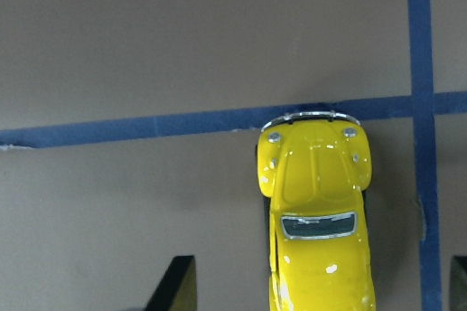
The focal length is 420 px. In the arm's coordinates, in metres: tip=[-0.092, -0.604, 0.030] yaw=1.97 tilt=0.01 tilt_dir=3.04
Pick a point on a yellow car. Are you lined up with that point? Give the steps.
Yellow car: pixel (317, 240)
Going straight down, the gripper lands at: (320, 263)
Offset right in the image ≈ -0.001 m
Offset up in the image ≈ 0.008 m
Image right, in the arm's axes = (cos(yaw), sin(yaw)) = (cos(1.97), sin(1.97)) = (-0.389, 0.921)
Image up, in the arm's axes = (-sin(yaw), cos(yaw)) = (-0.921, -0.389)
Move = offset right × image right + offset up × image up = -0.001 × (-0.389, 0.921) + 0.008 × (-0.921, -0.389) = (-0.007, -0.004) m
New position = tip + move = (-0.092, -0.604) + (-0.007, -0.004) = (-0.099, -0.608) m
Distance to move = √((-0.007)² + (-0.004)²) = 0.008 m
Lined up (within 0.02 m)? 0.008 < 0.02, so yes
